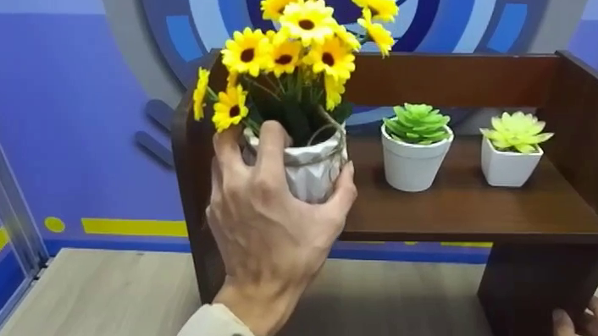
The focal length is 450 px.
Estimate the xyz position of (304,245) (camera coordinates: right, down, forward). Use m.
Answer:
(0.004, 0.056, 0.321)

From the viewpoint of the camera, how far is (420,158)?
1.414ft

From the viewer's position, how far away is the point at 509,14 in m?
0.580

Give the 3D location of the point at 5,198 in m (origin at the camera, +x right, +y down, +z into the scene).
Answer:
(-0.489, 0.052, 0.752)

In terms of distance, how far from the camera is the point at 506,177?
18.30 inches

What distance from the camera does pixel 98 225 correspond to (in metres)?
0.802

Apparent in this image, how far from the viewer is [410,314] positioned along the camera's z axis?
2.277ft

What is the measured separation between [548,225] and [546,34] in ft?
0.950

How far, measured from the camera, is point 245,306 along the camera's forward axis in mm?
306

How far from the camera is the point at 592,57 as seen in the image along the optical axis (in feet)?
1.967

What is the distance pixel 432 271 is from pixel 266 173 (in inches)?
21.93

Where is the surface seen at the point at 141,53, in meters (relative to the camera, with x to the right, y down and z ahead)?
(-0.218, -0.158, 0.635)

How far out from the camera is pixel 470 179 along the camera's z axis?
0.482 metres

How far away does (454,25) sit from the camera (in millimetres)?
593

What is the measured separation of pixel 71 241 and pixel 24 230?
0.255ft

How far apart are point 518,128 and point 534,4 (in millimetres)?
215
